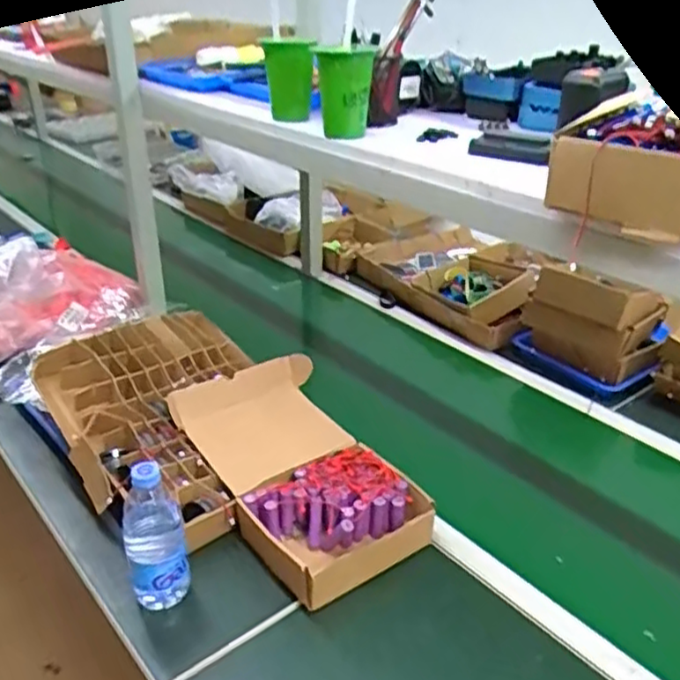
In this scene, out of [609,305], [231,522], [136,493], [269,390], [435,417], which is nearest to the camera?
[136,493]

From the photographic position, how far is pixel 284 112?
43.72 inches

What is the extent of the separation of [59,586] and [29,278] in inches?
32.26

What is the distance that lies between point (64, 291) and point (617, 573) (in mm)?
1179

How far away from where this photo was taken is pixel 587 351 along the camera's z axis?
1386mm

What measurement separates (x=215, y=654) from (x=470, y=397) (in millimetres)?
942

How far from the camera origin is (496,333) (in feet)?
4.989

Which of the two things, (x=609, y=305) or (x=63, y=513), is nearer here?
(x=63, y=513)

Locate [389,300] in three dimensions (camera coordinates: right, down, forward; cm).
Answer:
(12.2, -9.6, 171.5)

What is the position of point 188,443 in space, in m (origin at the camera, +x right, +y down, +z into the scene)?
(-0.234, 0.159, 1.078)

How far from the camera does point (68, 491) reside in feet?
3.398

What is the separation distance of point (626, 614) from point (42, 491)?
1021 millimetres

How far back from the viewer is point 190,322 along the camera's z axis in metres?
1.242

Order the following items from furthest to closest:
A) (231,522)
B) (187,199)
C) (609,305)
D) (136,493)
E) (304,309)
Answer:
(187,199) → (304,309) → (609,305) → (231,522) → (136,493)

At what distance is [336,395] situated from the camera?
6.032 ft

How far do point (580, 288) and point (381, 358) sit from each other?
0.540m

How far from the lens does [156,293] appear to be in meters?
1.541

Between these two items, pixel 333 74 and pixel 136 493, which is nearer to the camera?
pixel 136 493

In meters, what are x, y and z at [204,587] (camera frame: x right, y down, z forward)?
(-0.173, 0.318, 0.898)

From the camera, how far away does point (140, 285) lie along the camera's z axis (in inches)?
60.25

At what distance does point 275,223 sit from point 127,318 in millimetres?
766

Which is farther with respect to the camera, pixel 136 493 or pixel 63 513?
pixel 63 513

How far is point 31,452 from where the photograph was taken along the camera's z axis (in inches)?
42.82
